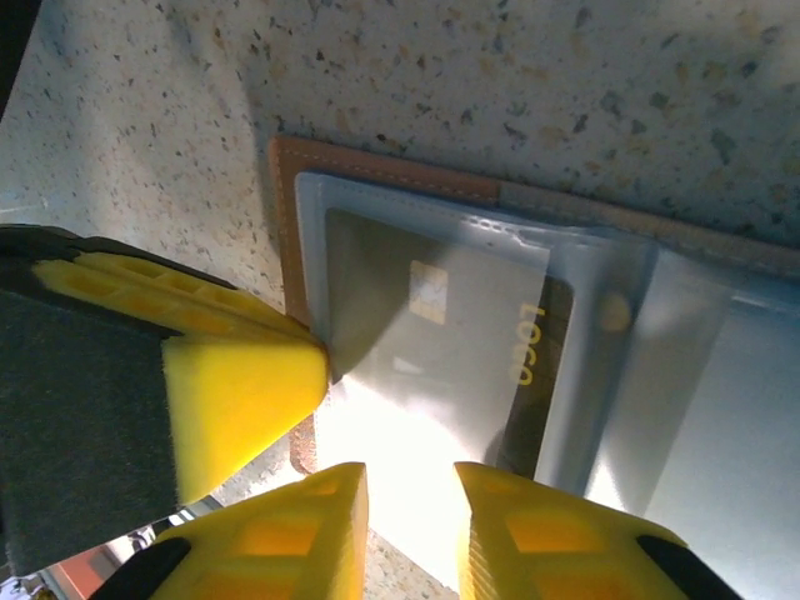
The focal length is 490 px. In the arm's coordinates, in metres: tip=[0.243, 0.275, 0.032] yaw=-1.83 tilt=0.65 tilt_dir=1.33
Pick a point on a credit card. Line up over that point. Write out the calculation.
Credit card: at (438, 338)
Going straight down, the gripper lands at: (447, 446)
Offset right in the picture ~ -0.004 m
Offset up in the picture ~ 0.025 m
Picture right, in the arm's axes = (cos(yaw), sin(yaw)) = (cos(-1.83), sin(-1.83)) = (-0.256, -0.967)
Picture up, in the arm's axes = (-sin(yaw), cos(yaw)) = (0.967, -0.256)
Move = offset right * picture right + offset up * picture up = -0.004 * (-0.256, -0.967) + 0.025 * (0.967, -0.256) = (0.025, -0.003) m
Target = tip + move = (0.243, 0.275) + (0.025, -0.003) = (0.268, 0.272) m
Distance to move = sqrt(0.025**2 + (-0.003)**2) = 0.025 m
Already lined up (within 0.02 m)? 0.025 >= 0.02, so no
